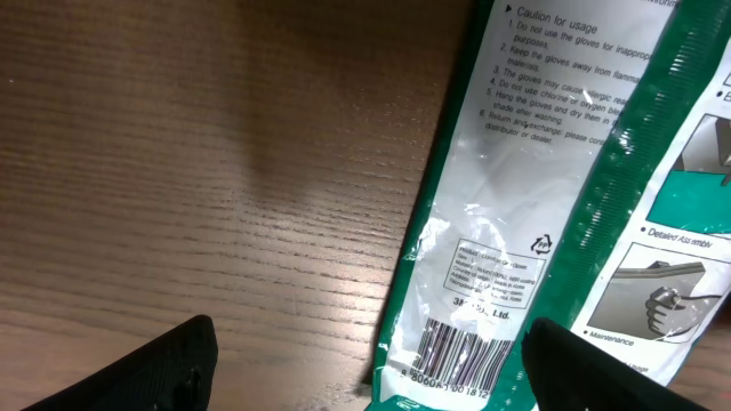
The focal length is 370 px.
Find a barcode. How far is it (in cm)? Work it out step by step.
Location: (460, 360)
Edges: (419, 346), (500, 368)
Apparent size = sqrt((500 - 419)**2 + (368 - 346)**2) = 84 px
Actual size ~ 3.4 cm
Distance = focal length * actual size / apparent size = 370 * 3.4 / 84 = 15.0 cm
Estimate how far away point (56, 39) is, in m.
0.119
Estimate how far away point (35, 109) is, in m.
0.127
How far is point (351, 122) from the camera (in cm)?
13.0
